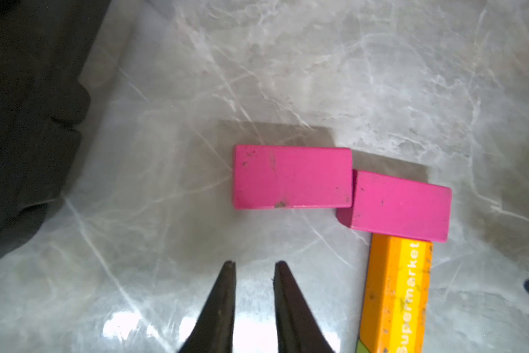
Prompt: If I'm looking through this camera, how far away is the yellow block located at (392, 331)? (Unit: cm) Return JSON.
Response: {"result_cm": 11.8}

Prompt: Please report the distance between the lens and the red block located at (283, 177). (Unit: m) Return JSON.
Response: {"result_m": 0.110}

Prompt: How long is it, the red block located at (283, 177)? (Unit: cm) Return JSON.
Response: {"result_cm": 6.0}

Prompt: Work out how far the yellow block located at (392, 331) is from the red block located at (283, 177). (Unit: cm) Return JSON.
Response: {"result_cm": 9.5}

